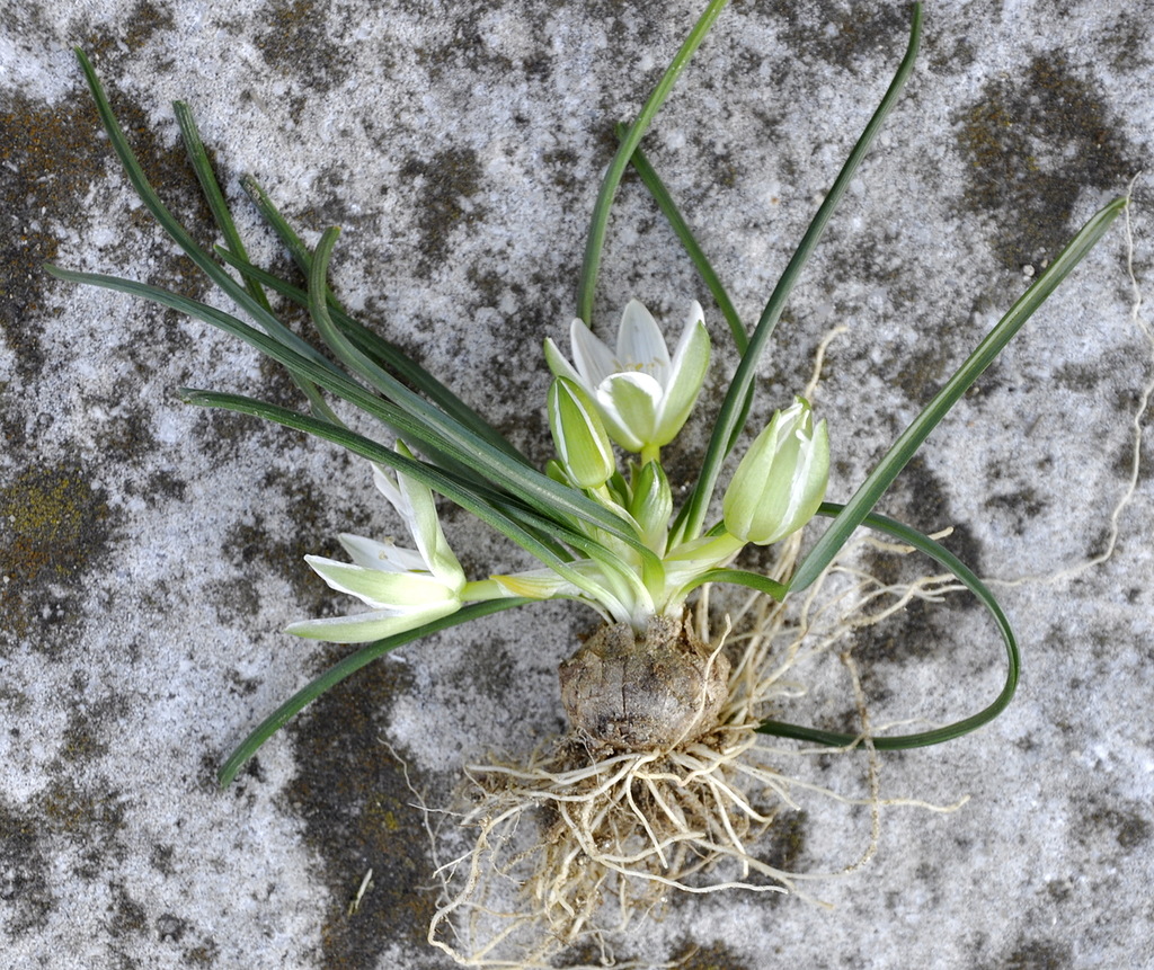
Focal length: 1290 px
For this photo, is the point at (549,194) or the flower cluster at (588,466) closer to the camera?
flower cluster at (588,466)
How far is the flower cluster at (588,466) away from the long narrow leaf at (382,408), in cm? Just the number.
2.9
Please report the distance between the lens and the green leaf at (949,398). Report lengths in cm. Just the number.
16.9
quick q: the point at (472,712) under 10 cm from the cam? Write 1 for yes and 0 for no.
0
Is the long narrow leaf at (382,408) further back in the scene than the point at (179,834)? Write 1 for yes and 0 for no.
0
